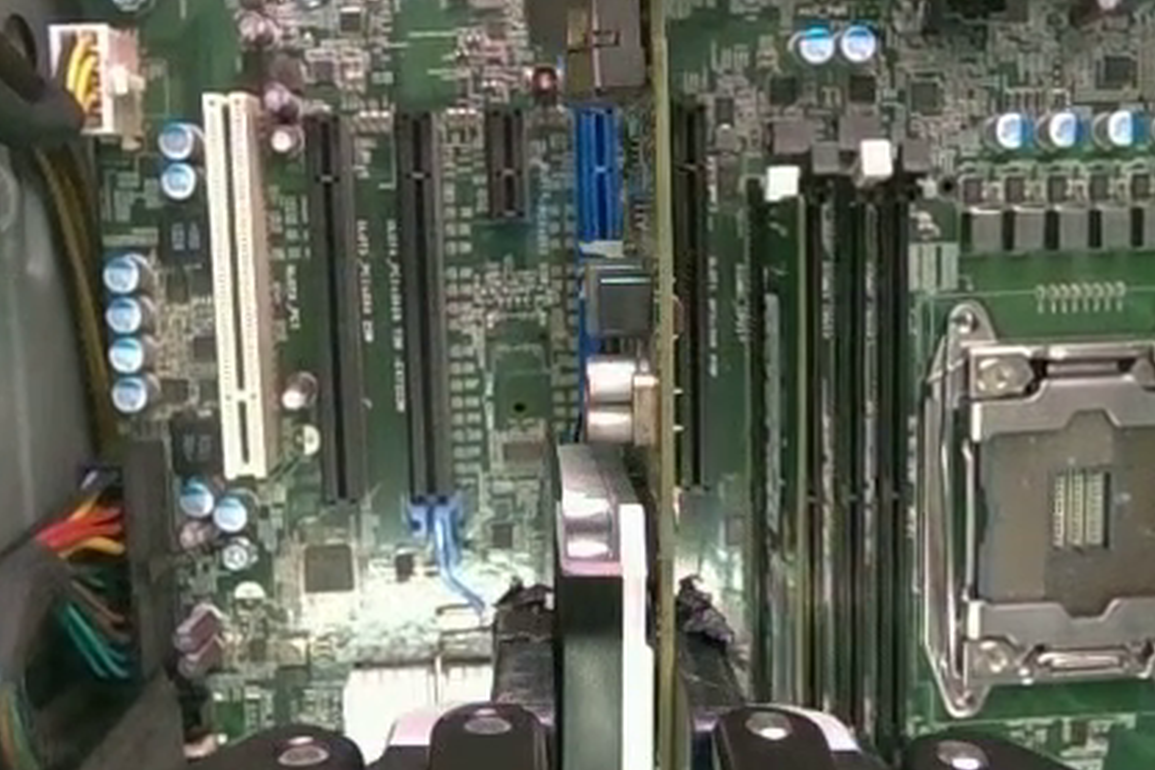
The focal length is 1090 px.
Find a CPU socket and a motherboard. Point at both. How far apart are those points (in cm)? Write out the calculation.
CPU socket: at (1076, 463), depth: about 26.2 cm
Motherboard: at (1059, 278), depth: about 25.9 cm
Difference across the image: about 4.5 cm
Depth difference = 26.2 - 25.9 = 0.3 cm
Straight-line distance = sqrt(difference across the image^2 + depth difference^2) = sqrt(4.5^2 + 0.3^2) = 4.5 cm
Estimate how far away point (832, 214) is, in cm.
25.4
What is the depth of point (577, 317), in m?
0.257
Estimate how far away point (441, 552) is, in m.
0.243
